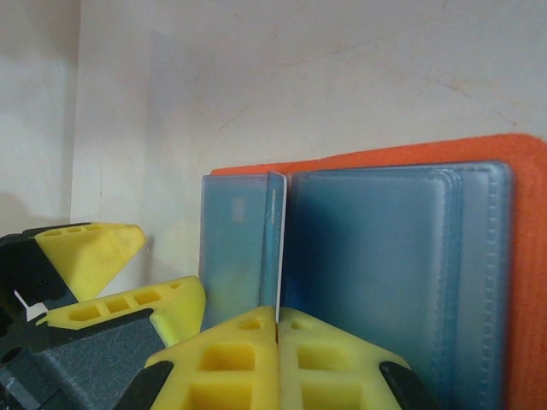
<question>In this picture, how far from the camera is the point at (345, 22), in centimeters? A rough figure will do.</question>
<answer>about 11 cm</answer>
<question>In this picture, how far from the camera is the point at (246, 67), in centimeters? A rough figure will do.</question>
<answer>about 16 cm</answer>
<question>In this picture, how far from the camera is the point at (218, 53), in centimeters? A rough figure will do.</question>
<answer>about 18 cm</answer>
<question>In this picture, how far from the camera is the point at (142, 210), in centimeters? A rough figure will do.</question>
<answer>about 26 cm</answer>
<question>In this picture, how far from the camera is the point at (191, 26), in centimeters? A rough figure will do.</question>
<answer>about 20 cm</answer>
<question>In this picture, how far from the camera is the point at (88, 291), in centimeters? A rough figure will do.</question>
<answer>about 22 cm</answer>
